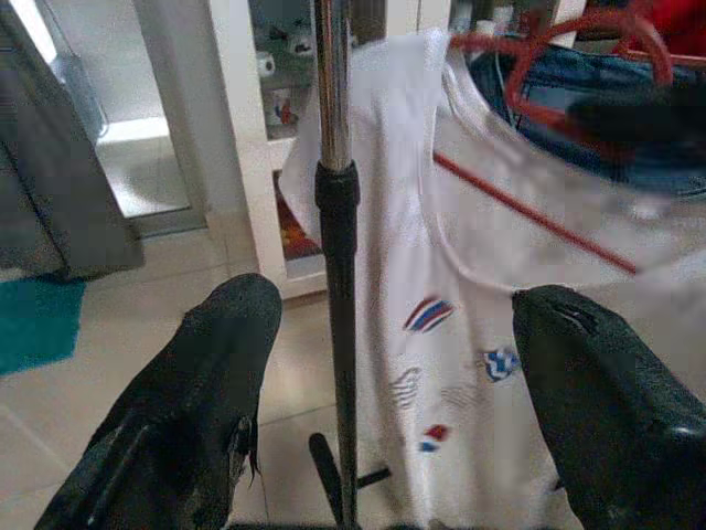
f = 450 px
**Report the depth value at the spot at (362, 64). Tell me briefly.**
It's about 307 mm away.

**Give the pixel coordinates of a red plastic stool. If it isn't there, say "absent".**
absent

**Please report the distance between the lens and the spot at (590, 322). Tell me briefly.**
About 78 mm.

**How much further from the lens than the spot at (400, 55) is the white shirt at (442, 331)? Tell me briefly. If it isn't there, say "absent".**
About 100 mm.

